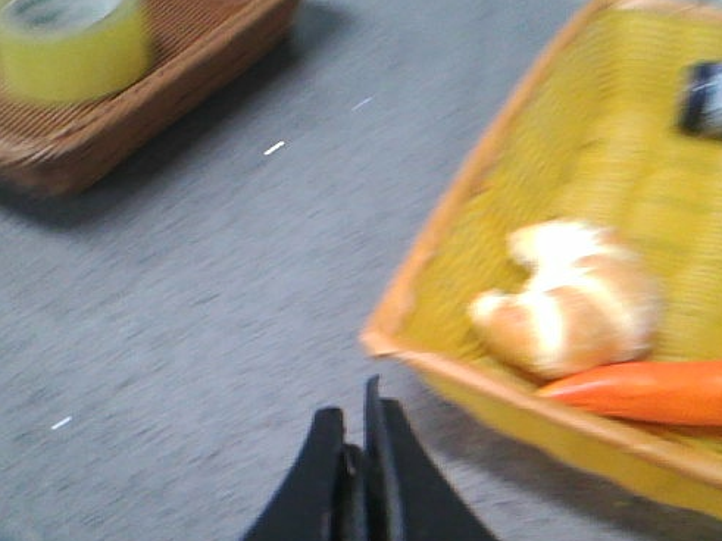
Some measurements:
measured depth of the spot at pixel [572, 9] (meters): 0.685
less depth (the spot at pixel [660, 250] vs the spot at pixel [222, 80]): spot at pixel [660, 250]
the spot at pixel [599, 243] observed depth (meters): 0.365
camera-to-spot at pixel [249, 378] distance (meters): 0.375
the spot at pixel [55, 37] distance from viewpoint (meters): 0.493
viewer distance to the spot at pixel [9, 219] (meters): 0.459
